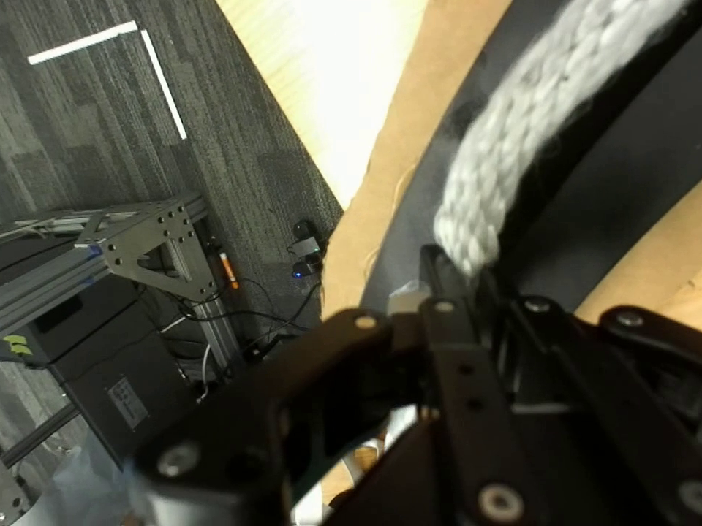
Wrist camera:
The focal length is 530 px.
Question: Pick the farther one: the spot at (170, 322) or the skate at (692, 109).
Answer: That's the spot at (170, 322).

Question: Compare the spot at (149, 117) with the spot at (9, 323): which one is closer to the camera?
Answer: Looks like the spot at (9, 323).

Question: How far away from the viewer does the spot at (348, 96) sit in centimetres? Round it.
Answer: That's 23 centimeters.

